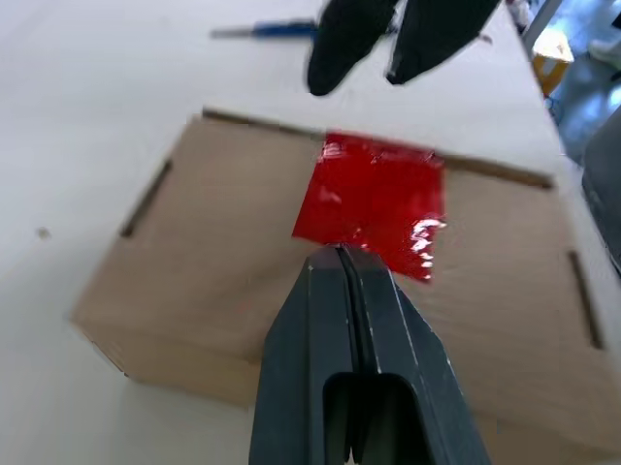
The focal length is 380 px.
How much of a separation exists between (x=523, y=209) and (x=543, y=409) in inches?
2.57

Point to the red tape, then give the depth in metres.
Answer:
(374, 199), 0.122 metres

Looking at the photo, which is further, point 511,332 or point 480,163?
point 480,163

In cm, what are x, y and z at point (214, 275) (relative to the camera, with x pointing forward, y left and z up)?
(10.1, 2.5, -1.1)

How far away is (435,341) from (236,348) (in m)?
0.048

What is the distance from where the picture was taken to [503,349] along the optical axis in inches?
3.62

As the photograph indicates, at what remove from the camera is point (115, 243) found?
0.109 m

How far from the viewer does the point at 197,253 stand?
0.108 metres

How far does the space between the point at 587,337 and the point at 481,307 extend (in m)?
0.027

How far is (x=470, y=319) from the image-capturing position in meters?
0.097

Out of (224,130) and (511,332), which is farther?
(224,130)

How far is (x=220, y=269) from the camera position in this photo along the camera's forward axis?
4.05 inches

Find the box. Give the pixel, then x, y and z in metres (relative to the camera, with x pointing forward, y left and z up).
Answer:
[224, 263], at (0.105, 0.023, -0.008)

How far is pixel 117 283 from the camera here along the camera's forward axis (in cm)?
10.2

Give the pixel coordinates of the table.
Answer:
(88,116)

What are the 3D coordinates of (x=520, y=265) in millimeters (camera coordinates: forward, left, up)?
(110, -61, -9)

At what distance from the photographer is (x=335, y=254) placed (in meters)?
0.082

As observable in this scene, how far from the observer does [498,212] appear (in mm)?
123

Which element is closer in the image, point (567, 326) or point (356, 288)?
point (356, 288)

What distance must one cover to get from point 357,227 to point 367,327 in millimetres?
57

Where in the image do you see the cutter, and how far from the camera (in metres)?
(264, 29), 0.302 metres
